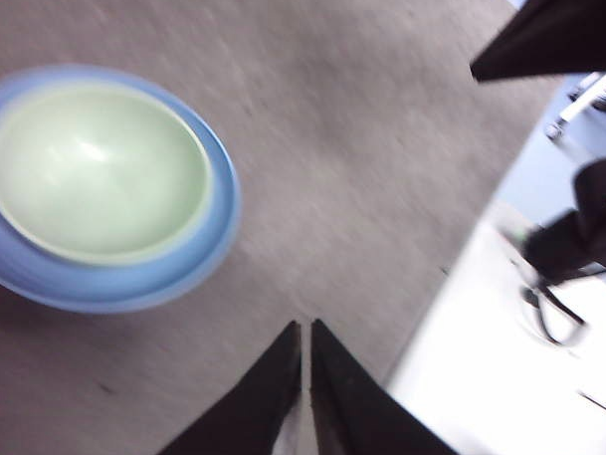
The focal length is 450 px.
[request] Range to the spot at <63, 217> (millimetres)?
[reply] The camera is 298 mm from the spot at <63, 217>.
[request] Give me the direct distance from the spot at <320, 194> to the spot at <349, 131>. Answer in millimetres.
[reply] About 101 mm apart.
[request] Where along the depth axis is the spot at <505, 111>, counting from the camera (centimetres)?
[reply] Estimated at 65.2 cm.
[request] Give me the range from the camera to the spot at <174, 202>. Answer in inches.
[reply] Its depth is about 13.3 in.
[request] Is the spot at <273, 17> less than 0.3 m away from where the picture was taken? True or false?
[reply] false
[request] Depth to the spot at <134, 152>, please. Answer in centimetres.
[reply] 34.0 cm, roughly.
